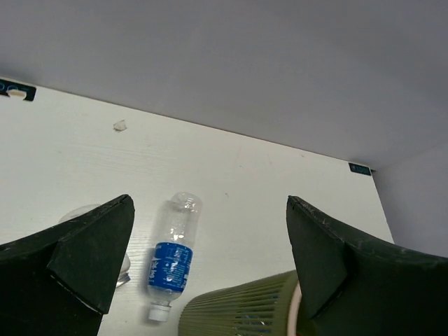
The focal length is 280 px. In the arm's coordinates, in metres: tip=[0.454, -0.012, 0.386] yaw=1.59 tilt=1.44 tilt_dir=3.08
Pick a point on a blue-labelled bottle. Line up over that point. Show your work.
Blue-labelled bottle: at (173, 253)
Where the gripper would land: (102, 285)
Gap right in the image: about 0.091 m
Gap up in the image: about 0.047 m
Image right, in the arm's axes = (cos(yaw), sin(yaw)) = (cos(1.59), sin(1.59)) = (-0.019, 1.000)
Image up, in the arm's axes = (-sin(yaw), cos(yaw)) = (-1.000, -0.019)
Move = gap right * image right + gap up * image up = 0.091 * (-0.019, 1.000) + 0.047 * (-1.000, -0.019) = (-0.049, 0.090) m
Target = tip + move = (0.454, -0.012) + (-0.049, 0.090) = (0.405, 0.078) m
Length of the move = sqrt((-0.049)^2 + 0.090^2) = 0.102 m
Lined up before moving (within 0.02 m)? 0.102 >= 0.02, so no
